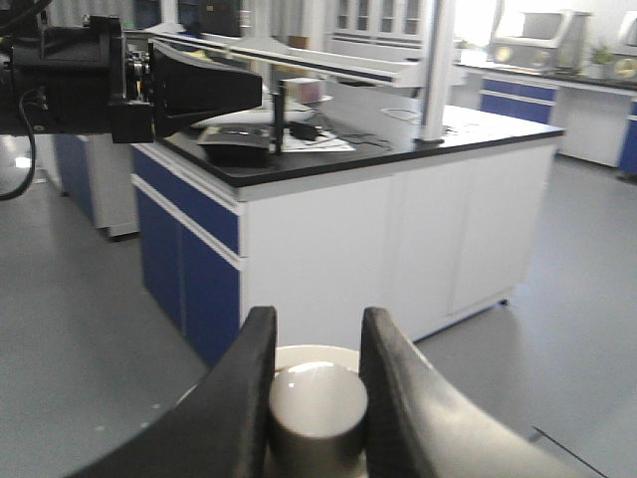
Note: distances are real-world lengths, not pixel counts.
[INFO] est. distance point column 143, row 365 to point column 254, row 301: 58 centimetres
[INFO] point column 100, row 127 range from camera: 30 centimetres
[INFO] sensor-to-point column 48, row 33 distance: 28 centimetres
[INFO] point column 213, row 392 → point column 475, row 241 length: 188 centimetres
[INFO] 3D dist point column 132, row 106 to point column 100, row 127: 3 centimetres
